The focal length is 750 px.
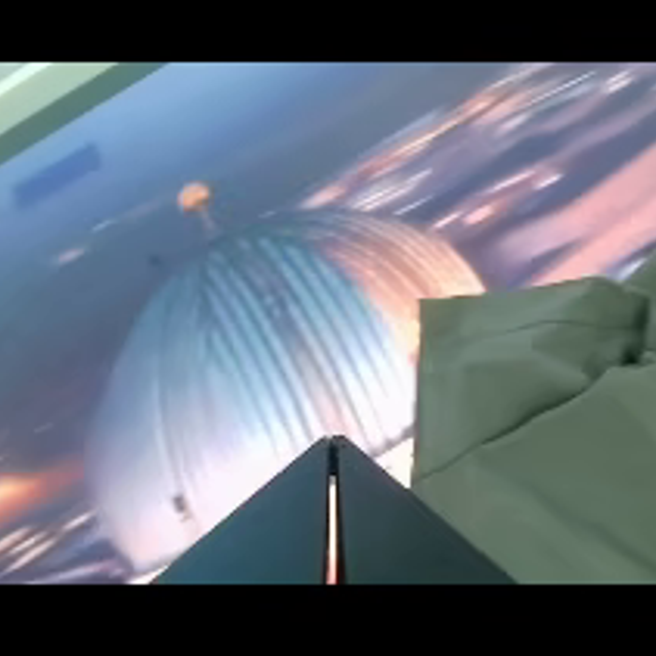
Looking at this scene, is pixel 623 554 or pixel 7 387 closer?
pixel 623 554

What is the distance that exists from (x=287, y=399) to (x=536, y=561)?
20.0cm

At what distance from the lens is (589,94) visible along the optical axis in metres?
0.55

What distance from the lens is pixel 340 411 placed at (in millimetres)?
521

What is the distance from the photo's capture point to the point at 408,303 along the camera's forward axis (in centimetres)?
53.4

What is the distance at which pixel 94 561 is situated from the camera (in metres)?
0.54

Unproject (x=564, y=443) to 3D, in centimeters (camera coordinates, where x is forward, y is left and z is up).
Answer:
(45.5, -14.3, -7.0)

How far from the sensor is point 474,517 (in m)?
0.46

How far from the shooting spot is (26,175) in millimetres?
734

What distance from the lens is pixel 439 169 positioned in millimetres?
567

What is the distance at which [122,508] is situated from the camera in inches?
21.67

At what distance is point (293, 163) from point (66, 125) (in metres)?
0.27

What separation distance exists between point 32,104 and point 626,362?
622 millimetres

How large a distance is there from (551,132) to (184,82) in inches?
13.72

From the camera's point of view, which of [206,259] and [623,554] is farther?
[206,259]

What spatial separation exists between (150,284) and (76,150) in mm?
193

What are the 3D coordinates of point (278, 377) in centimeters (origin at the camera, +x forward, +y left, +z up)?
(54.9, 3.7, -3.7)

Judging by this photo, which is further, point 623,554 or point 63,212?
point 63,212

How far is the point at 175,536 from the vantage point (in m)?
0.53

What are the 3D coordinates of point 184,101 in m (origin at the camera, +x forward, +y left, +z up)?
(0.694, 0.133, 0.212)

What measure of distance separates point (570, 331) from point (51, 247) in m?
0.46
